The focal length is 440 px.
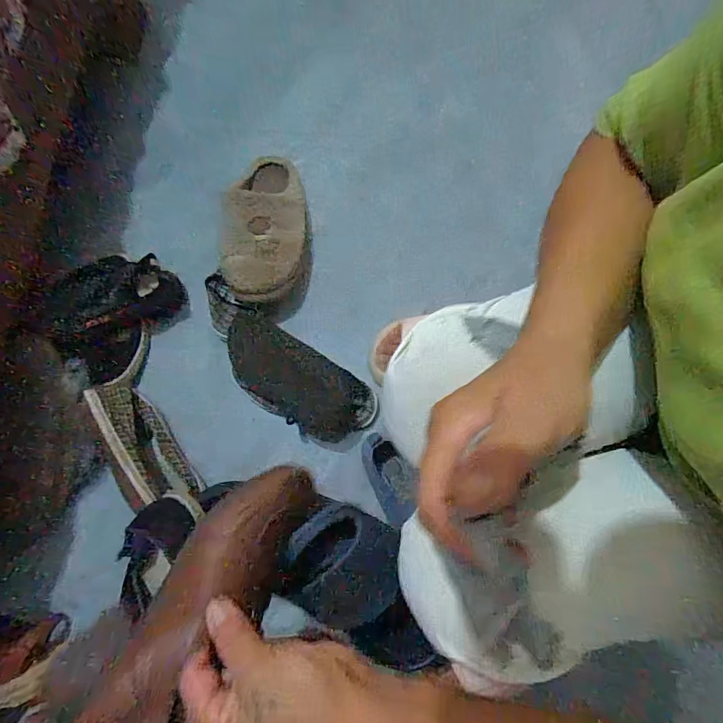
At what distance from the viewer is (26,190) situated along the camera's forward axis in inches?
23.56

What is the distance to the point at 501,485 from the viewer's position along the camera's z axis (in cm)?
19.0

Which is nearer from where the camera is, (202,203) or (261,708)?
(261,708)

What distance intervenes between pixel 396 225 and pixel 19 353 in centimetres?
57.3

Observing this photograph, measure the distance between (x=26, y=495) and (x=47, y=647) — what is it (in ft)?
0.649

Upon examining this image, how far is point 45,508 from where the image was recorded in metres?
0.615

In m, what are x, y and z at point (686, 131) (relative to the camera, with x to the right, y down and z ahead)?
(0.179, -0.127, 0.241)

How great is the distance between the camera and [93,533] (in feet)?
2.096

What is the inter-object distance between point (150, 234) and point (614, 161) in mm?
669

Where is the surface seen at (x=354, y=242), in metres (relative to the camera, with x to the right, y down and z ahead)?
(-0.012, -0.193, 0.711)

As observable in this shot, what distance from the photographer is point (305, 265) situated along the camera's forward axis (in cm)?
66.1

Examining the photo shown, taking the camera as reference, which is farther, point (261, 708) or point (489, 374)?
point (261, 708)

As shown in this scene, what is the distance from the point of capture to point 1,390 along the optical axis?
1.957ft

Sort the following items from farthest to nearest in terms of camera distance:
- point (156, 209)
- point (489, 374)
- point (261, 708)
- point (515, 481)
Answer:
point (156, 209), point (261, 708), point (489, 374), point (515, 481)

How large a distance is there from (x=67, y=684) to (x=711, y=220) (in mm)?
799

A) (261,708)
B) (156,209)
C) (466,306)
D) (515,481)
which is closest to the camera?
(515,481)

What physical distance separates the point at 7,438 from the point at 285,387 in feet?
1.265

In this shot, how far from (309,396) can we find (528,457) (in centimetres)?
47.1

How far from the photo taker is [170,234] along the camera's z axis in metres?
0.729

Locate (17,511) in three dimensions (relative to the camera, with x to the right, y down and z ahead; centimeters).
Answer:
(-47.3, 20.6, 60.2)

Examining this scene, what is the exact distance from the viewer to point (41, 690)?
542mm

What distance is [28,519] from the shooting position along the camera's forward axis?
606 millimetres

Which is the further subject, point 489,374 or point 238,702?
point 238,702
